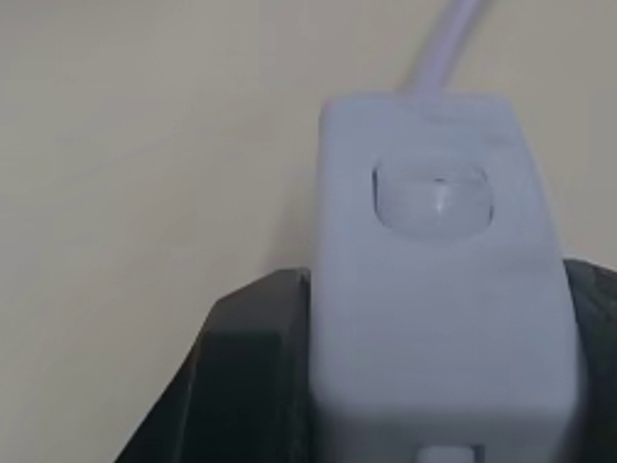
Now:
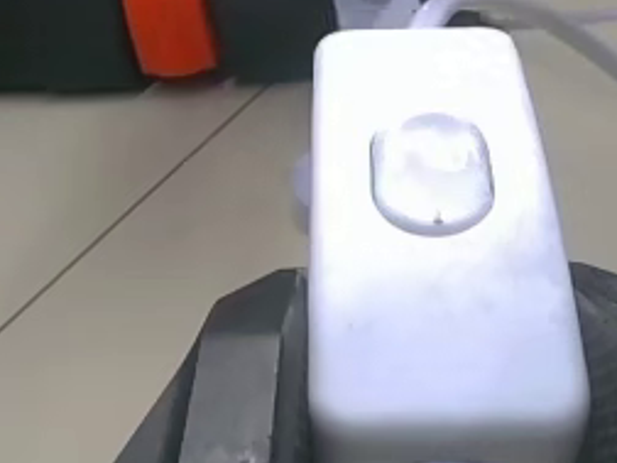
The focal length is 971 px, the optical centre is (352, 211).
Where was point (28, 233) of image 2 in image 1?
out of view
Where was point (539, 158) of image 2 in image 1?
moved
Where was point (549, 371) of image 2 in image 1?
moved
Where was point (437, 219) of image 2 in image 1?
moved
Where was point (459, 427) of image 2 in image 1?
moved
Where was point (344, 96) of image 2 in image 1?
moved
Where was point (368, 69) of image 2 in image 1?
moved
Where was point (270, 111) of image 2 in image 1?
out of view
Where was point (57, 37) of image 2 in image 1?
out of view
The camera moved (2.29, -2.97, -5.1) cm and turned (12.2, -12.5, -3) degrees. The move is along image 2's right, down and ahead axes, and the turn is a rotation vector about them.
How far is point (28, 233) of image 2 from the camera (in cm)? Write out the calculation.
Same point in image 1: out of view, so can't triangulate
Depth ~ 31.4 cm
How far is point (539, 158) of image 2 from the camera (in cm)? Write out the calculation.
Same point in image 1: it moved, so can't triangulate
Depth ~ 9.6 cm
